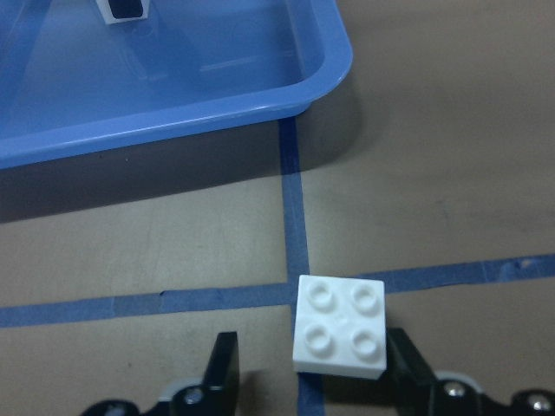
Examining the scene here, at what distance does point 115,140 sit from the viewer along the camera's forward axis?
20.0 centimetres

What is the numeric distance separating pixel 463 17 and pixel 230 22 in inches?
6.31

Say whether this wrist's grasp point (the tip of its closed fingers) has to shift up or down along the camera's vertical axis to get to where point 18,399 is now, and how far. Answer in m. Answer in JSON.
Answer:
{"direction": "down", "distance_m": 0.022}

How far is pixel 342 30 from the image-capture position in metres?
0.221

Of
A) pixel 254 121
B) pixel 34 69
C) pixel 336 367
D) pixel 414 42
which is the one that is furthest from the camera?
pixel 34 69

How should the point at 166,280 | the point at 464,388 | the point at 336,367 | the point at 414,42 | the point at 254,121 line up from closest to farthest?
the point at 464,388, the point at 336,367, the point at 166,280, the point at 254,121, the point at 414,42

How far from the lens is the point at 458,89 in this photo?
0.748 feet

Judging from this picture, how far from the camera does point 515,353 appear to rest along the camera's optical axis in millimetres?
150

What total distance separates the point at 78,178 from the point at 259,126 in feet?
0.350

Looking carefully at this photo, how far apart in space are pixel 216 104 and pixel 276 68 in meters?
0.076

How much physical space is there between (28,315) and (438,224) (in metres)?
0.193

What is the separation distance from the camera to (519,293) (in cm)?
16.2

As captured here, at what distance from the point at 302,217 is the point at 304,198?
1.1cm

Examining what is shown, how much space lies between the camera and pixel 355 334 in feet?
0.464

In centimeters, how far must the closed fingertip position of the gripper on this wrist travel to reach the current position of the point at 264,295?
3.1

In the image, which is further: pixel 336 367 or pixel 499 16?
pixel 499 16

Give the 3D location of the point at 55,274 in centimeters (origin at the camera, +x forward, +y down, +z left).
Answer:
(19.6, 3.2, 10.9)

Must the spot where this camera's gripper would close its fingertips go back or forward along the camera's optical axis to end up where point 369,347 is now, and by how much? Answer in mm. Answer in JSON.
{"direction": "back", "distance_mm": 21}

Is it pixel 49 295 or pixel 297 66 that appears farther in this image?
pixel 297 66

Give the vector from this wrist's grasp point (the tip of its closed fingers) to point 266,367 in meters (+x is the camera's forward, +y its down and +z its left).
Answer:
(-0.001, 0.006, 0.017)

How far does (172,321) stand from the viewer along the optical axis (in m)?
0.175

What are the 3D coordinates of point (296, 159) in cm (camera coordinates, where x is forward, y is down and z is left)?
(21.5, -2.6, -0.9)

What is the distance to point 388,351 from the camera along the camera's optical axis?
0.493ft

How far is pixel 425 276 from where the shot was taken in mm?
171

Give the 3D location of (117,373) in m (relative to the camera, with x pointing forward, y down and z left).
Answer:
(0.166, 0.068, 0.067)

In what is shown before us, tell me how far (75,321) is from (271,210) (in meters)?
0.103
